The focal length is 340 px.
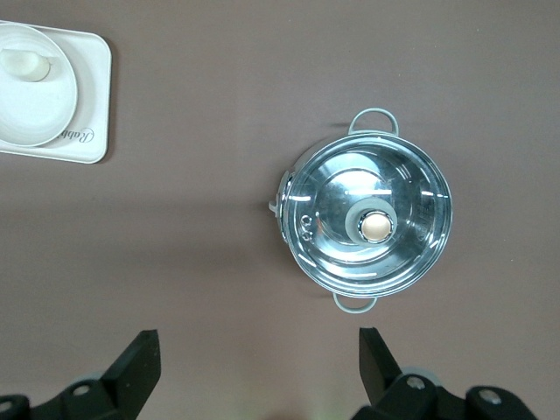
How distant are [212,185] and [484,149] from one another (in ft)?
1.61

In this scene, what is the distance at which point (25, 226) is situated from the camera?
63.2cm

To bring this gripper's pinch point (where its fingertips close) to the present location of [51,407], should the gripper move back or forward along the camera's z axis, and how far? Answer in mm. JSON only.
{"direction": "back", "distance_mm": 62}

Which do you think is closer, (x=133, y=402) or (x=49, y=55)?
(x=133, y=402)

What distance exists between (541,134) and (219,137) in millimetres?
568

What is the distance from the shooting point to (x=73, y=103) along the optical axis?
23.13 inches

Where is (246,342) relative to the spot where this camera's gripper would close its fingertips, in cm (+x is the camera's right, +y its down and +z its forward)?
(-6.0, 19.9, 50.4)

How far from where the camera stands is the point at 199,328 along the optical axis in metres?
0.66

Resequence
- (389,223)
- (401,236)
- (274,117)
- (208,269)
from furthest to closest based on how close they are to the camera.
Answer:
(208,269), (274,117), (401,236), (389,223)

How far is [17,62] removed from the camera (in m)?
0.58

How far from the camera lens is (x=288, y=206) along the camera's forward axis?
493mm

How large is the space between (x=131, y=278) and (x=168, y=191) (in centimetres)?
18.8

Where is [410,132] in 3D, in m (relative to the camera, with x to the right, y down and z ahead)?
(0.227, -0.139, 0.594)

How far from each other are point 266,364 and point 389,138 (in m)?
0.49

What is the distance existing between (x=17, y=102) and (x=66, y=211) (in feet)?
0.67

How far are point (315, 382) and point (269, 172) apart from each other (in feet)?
1.41

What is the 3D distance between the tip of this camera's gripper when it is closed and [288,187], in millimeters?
347

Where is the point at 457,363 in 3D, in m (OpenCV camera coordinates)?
(0.348, 0.303, 0.667)

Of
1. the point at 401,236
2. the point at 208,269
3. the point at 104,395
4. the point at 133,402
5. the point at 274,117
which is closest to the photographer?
the point at 104,395

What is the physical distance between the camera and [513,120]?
0.59 m

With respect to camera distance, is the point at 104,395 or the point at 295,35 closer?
the point at 104,395

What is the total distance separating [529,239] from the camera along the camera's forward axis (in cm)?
62.2

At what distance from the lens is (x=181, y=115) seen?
23.44 inches

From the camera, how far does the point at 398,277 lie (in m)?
0.52

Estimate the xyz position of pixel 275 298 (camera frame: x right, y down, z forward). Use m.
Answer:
(-0.013, 0.168, 0.651)

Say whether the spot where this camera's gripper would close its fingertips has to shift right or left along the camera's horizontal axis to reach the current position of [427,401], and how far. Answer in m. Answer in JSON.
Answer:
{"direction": "right", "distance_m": 0.052}

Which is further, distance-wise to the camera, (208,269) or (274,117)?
(208,269)
